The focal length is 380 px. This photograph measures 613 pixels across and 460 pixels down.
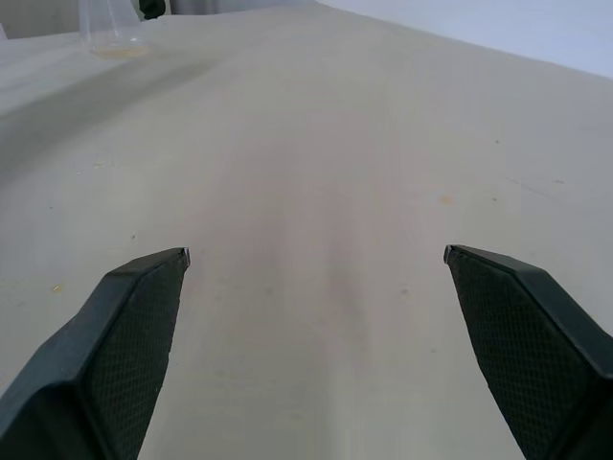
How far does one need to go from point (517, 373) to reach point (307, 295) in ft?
0.477

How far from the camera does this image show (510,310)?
0.241 feet

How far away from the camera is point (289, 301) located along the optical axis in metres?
0.207

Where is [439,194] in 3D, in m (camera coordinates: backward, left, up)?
(-0.295, -0.108, 0.028)

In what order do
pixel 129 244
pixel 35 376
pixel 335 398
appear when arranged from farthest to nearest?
pixel 129 244 > pixel 335 398 > pixel 35 376

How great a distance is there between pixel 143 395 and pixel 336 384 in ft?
0.374

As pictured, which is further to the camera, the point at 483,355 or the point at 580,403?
the point at 483,355

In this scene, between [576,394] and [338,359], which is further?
[338,359]

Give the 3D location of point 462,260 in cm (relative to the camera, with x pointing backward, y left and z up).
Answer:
(-9.5, -4.1, -0.8)

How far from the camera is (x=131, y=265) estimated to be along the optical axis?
0.264 ft

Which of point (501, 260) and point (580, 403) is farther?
point (501, 260)

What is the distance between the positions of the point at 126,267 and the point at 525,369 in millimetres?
80

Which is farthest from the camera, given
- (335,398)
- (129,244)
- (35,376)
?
(129,244)

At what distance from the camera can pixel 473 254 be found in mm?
90

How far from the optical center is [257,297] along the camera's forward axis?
0.207 meters

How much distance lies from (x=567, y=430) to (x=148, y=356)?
0.075 meters

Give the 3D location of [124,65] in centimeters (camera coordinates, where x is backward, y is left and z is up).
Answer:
(-51.0, 24.0, 22.3)

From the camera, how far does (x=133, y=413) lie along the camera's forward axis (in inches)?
2.69

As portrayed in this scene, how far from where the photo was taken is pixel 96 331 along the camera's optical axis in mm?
61

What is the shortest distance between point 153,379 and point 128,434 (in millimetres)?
12

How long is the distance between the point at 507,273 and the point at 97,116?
1.359 ft

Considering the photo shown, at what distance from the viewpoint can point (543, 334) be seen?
0.064 m

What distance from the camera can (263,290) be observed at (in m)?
0.212
